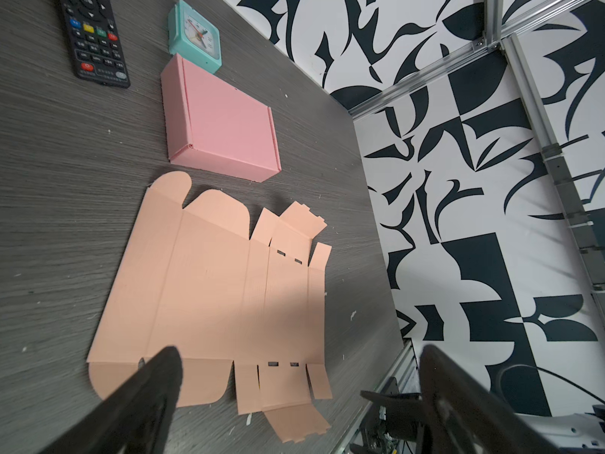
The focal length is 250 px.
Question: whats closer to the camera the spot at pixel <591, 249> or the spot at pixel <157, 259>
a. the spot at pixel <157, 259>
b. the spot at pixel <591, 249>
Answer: a. the spot at pixel <157, 259>

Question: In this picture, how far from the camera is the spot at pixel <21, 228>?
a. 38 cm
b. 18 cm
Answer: b. 18 cm

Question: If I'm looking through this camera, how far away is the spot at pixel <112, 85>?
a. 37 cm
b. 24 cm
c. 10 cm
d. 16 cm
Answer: b. 24 cm

